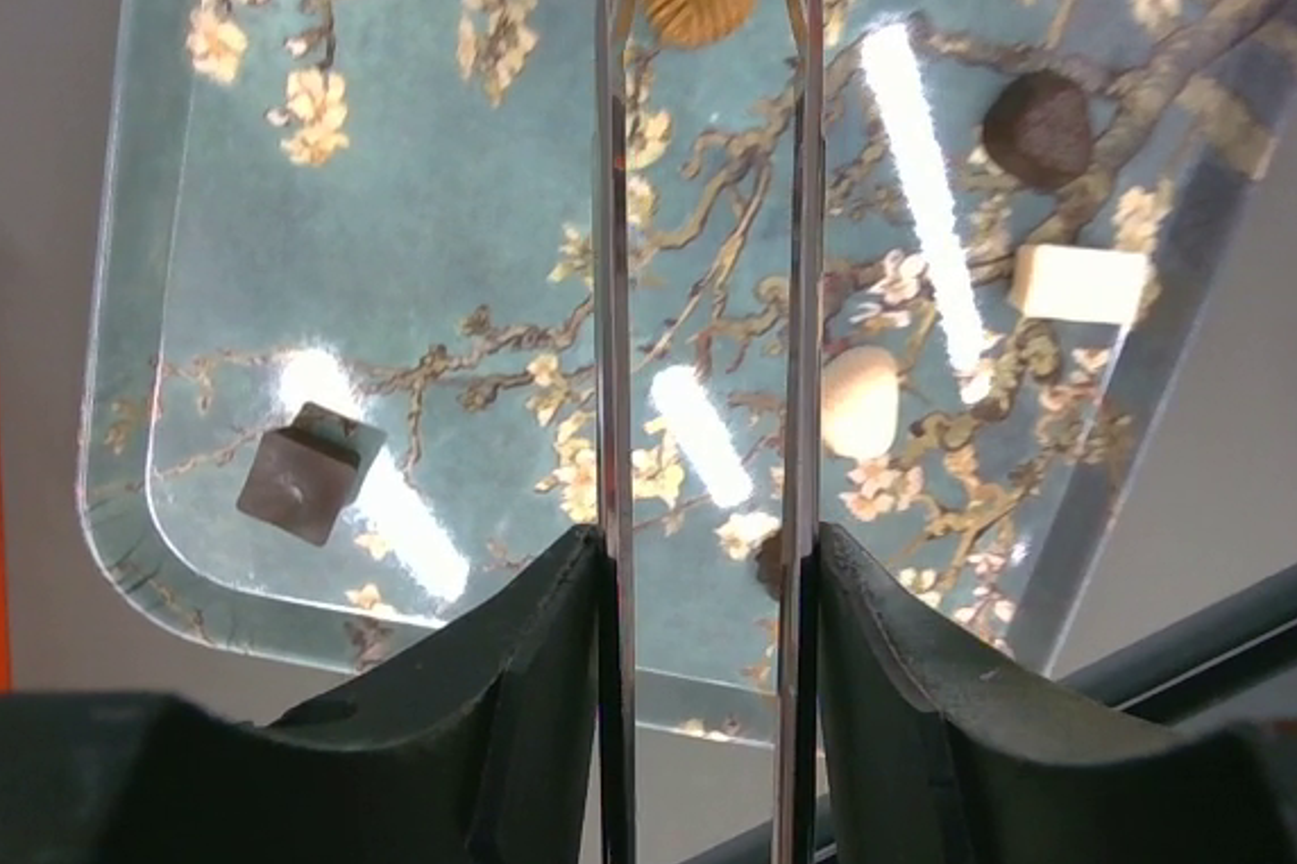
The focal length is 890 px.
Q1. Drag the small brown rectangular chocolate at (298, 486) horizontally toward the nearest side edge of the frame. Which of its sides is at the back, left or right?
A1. right

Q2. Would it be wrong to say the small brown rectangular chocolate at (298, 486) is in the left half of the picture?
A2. no

